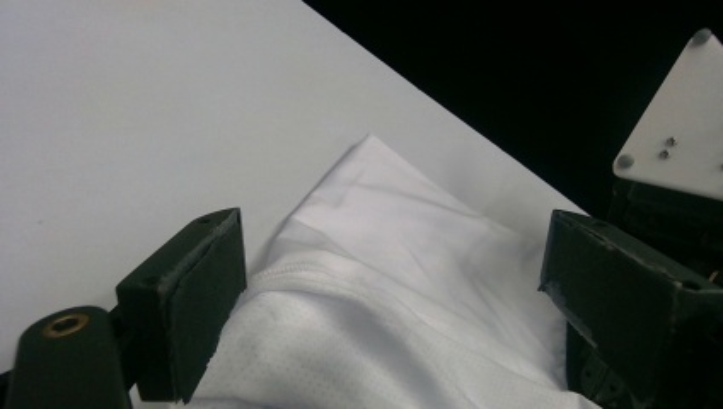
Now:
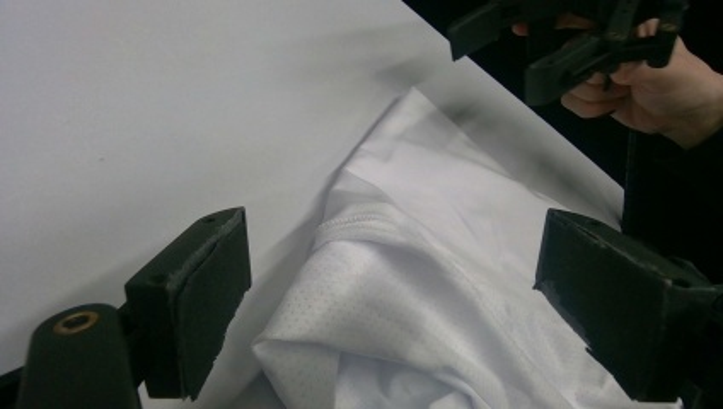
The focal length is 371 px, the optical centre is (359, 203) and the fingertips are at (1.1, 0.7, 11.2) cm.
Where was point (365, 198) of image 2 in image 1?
[305, 246]
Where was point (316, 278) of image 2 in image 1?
[239, 331]
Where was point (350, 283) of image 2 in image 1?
[274, 334]
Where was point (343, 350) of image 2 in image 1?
[264, 404]
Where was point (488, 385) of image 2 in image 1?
out of view
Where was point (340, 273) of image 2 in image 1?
[264, 324]
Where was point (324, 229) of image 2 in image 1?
[256, 280]
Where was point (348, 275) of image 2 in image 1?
[273, 326]
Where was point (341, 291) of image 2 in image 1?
[263, 343]
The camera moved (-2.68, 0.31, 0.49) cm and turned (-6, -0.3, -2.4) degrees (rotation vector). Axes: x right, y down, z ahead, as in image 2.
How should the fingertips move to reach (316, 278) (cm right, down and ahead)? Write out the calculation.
In image 1: (239, 331)
Lens distortion: small
With the camera's turn undone = (239, 331) rotated by (6, 0.3, 2.4) degrees = (240, 284)
Disparity in x = 240 − 316 = -76 px
Pixels from centre = 240 − 359 = -119 px
Depth = (focal length × move right − pixels from centre × move ahead) ÷ disparity = (371 × (-2.68) − (-119) × 0.49) ÷ (-76) = (-994.28 − (-58.31)) ÷ (-76) = -935.97 ÷ (-76) = 12.3 cm
Right of the camera = (x − centre x) × depth ÷ focal length = (316 − 359) × 12.3 ÷ 371 = -1.4 cm
Down from the camera = (y − centre y) × depth ÷ focal length = (278 − 203) × 12.3 ÷ 371 = 2.5 cm
Offset = (right, down, depth) − fingertips = (-1.4, 2.5, 12.3) − (1.1, 0.7, 11.2) = (-2.5, 1.8, 1.1) cm
Is that point where the fingertips would close? no
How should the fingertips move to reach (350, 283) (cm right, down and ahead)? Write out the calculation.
In image 1: (274, 334)
Lens distortion: small
With the camera's turn undone = (274, 334) rotated by (6, 0.3, 2.4) degrees = (274, 288)
Disparity in x = 274 − 350 = -76 px
Pixels from centre = 274 − 359 = -85 px
Depth = (focal length × move right − pixels from centre × move ahead) ÷ disparity = (371 × (-2.68) − (-85) × 0.49) ÷ (-76) = (-994.28 − (-41.65)) ÷ (-76) = -952.63 ÷ (-76) = 12.5 cm
Right of the camera = (x − centre x) × depth ÷ focal length = (350 − 359) × 12.5 ÷ 371 = -0.3 cm
Down from the camera = (y − centre y) × depth ÷ focal length = (283 − 203) × 12.5 ÷ 371 = 2.7 cm
Offset = (right, down, depth) − fingertips = (-0.3, 2.7, 12.5) − (1.1, 0.7, 11.2) = (-1.4, 2.0, 1.3) cm
Is that point where the fingertips would close? no
